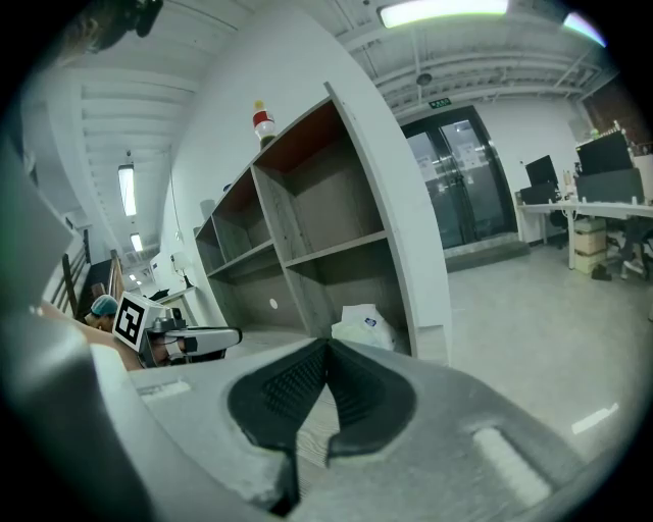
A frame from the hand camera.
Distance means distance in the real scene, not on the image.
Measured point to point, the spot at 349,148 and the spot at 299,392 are 17.9 inches apart.
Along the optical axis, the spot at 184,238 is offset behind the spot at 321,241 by 28.8 inches.
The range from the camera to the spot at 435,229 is 11.7 inches.
